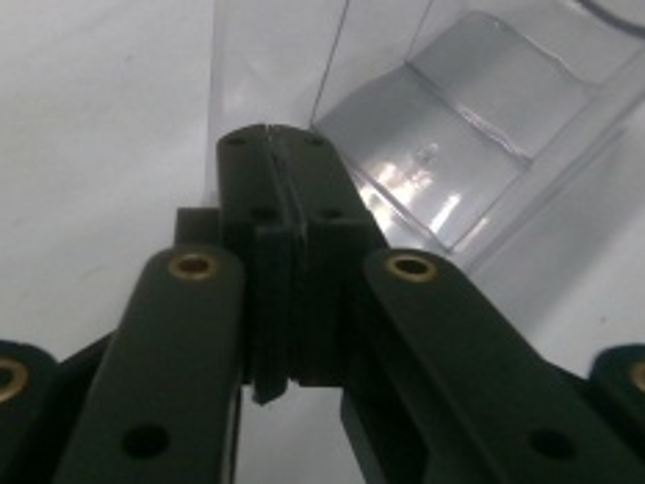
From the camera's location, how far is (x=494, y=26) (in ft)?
0.688

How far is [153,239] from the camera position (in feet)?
0.480

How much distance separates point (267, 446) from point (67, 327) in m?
0.052

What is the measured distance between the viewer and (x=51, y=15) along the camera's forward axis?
175 millimetres

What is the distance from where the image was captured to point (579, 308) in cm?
16.2

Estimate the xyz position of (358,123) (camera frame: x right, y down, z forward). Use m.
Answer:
(0.010, -0.035, 0.179)

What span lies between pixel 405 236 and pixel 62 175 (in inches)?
3.59

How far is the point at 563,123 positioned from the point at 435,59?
0.139 feet

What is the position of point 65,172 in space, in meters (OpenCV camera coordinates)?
(-0.068, -0.018, 0.150)

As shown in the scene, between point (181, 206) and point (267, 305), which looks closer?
point (267, 305)

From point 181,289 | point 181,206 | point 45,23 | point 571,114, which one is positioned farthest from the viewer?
point 571,114

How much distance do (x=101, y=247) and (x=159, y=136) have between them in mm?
38

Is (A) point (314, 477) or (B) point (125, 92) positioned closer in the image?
(A) point (314, 477)

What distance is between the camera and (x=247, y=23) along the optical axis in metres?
0.191

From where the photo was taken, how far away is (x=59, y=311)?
0.132 m

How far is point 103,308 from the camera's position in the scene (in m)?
0.135

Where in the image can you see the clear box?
[524,70]

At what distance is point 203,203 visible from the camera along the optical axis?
0.155m
